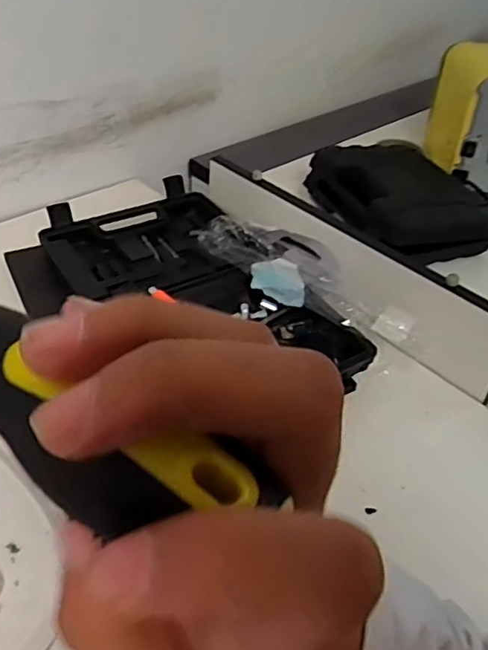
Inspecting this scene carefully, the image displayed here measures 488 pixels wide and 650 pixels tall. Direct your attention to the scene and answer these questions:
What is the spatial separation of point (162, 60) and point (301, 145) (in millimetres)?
532

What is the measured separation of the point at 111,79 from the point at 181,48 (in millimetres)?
110

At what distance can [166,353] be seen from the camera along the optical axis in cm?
9.8

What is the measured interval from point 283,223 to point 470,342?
0.24m

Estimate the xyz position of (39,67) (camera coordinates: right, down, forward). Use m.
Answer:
(-0.234, -0.294, 0.664)

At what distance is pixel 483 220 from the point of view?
27.77 inches

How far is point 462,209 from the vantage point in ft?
2.26

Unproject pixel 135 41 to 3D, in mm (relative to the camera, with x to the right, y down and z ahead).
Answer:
(-137, -356, 730)

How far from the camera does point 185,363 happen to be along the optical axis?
9.7cm

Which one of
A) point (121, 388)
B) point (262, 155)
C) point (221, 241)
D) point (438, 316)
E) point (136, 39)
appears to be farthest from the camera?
point (262, 155)

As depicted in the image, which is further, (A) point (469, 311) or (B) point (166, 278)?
(B) point (166, 278)

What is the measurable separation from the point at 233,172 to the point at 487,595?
0.49m

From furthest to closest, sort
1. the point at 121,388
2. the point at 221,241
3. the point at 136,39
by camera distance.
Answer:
the point at 136,39 > the point at 221,241 > the point at 121,388

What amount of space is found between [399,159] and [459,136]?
112mm

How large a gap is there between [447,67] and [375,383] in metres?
0.59

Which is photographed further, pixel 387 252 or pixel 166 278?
pixel 166 278

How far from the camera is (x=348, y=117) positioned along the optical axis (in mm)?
1148

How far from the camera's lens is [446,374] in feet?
1.91

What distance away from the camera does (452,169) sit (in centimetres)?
81.4

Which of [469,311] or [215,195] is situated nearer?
[469,311]

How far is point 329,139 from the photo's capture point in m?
1.20

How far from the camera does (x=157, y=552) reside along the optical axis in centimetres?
8.9

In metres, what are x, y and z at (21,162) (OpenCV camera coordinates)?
(-0.267, -0.196, 0.703)
